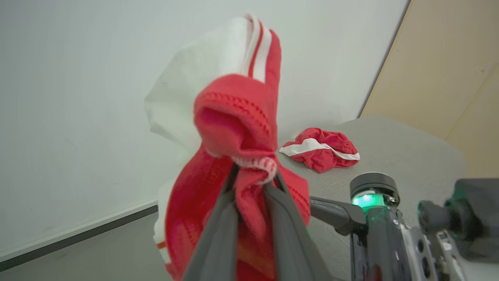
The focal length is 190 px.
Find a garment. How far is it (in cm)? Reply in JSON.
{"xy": [322, 148], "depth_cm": 54.0}
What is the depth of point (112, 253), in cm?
61.5
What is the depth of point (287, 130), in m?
1.073
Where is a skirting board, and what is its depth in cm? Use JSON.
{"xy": [146, 208], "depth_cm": 72.1}
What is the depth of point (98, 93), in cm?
47.2
